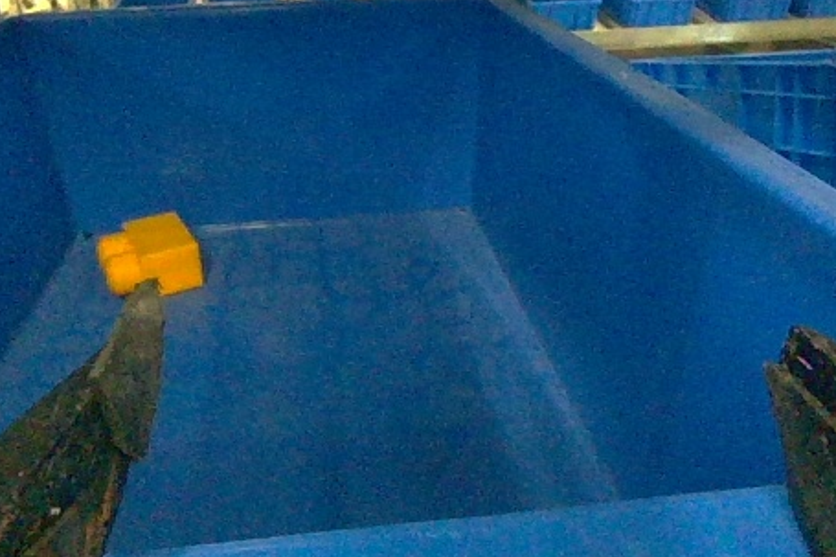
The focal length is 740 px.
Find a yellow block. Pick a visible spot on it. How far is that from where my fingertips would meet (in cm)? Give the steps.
Where the fingertips would meet: at (457, 372), depth ≈ 10.0 cm
Yellow block: at (153, 247), depth ≈ 48.8 cm
Forward = object depth - fingertip depth = 48.8 - 10.0 = 38.8 cm
Right of the fingertips ≈ -16.8 cm
Down from the fingertips ≈ 0.5 cm
Distance = sqrt(forward^2 + right^2 + down^2) = sqrt(38.8^2 + (-16.8)^2 + 0.5^2) = 42.3 cm
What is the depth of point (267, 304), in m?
0.483
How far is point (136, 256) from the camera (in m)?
0.483
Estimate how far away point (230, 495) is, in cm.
34.6
